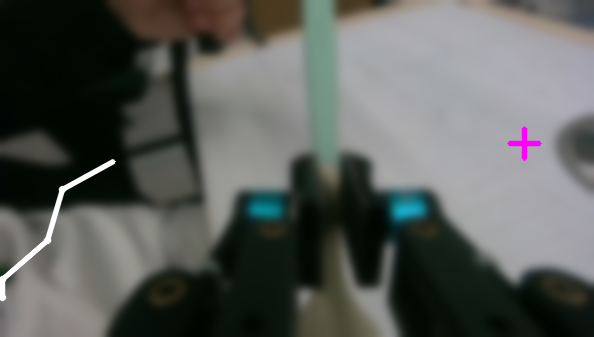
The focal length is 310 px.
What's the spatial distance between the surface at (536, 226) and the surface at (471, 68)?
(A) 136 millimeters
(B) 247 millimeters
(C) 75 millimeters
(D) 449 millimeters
B
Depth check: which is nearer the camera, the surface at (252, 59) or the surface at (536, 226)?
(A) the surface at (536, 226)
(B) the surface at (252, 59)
A
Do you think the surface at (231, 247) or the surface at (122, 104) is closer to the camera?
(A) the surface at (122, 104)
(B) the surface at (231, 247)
B
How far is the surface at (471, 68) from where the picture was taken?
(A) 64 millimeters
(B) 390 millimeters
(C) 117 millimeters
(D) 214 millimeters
B
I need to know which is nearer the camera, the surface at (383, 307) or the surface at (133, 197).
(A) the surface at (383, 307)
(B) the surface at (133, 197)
A
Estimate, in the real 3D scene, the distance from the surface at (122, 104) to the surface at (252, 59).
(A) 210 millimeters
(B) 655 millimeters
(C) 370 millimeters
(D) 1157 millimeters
A
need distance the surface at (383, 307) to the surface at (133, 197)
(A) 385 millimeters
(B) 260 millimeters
A
